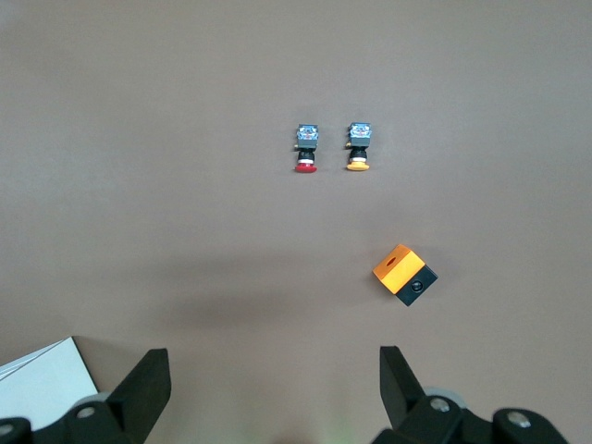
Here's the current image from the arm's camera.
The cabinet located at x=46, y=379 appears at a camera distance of 23.1 inches.
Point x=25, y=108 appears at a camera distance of 25.3 inches.
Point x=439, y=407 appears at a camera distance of 4.1 inches.
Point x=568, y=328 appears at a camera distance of 26.3 inches.
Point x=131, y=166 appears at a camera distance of 25.6 inches.
